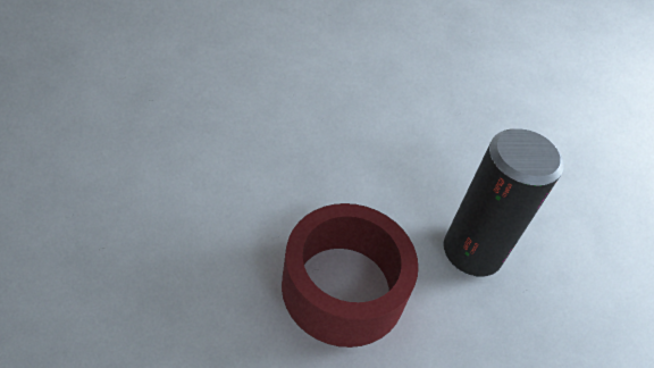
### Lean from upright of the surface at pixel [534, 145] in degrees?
90 degrees.

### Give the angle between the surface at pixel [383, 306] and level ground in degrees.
1 degree.

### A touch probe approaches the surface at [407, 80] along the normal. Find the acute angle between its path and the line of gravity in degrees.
0 degrees.

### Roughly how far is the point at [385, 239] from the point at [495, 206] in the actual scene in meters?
0.09 m.

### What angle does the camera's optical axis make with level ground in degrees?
51 degrees.

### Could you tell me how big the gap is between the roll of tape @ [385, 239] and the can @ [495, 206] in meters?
0.05 m.

